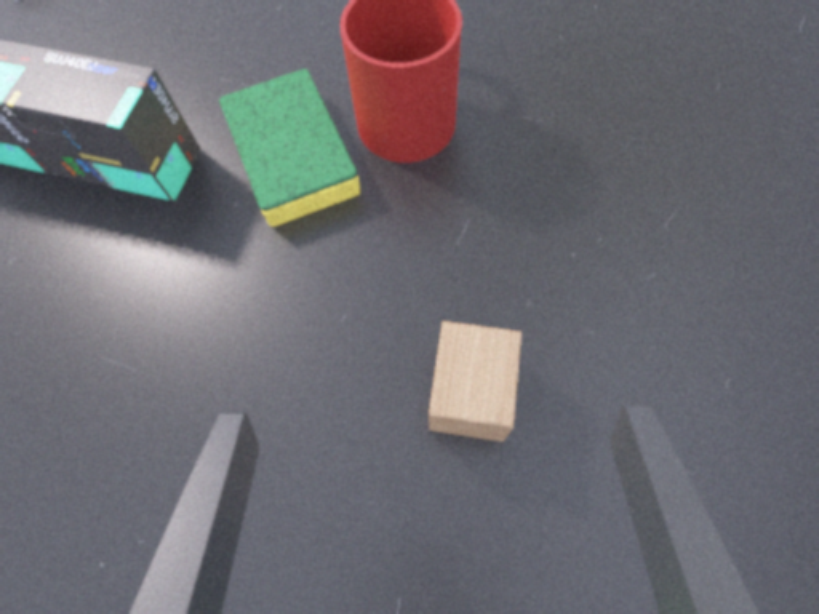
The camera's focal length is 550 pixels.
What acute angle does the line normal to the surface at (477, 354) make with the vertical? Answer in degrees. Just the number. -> 0
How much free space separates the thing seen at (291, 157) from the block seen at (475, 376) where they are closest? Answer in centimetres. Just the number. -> 13
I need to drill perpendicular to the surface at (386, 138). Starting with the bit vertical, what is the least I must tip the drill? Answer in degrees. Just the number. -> 90
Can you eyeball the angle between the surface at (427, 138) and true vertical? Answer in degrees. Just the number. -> 0
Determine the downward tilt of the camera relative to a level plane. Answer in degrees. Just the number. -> 67
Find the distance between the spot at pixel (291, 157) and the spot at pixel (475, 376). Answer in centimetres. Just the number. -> 21
